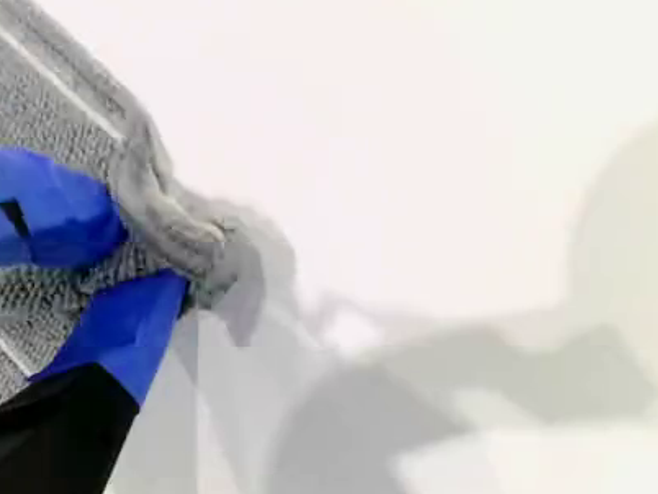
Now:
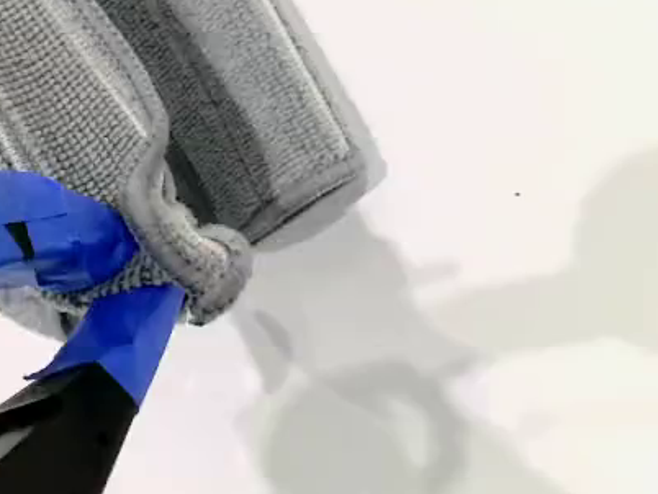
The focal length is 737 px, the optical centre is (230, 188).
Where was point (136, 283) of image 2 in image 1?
moved
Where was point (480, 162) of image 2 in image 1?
out of view
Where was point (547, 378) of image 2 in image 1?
out of view
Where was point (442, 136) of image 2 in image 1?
out of view
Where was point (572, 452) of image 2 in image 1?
out of view
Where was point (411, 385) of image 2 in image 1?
out of view
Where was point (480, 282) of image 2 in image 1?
out of view
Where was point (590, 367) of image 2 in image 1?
out of view
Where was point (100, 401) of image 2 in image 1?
on the gripper
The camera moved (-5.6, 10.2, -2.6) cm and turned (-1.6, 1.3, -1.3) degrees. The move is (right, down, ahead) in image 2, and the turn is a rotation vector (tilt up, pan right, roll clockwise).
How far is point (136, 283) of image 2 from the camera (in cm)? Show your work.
In image 1: it moved, so can't triangulate
Estimated depth ≈ 13.6 cm
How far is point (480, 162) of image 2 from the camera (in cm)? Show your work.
In image 1: out of view, so can't triangulate
Estimated depth ≈ 17.2 cm
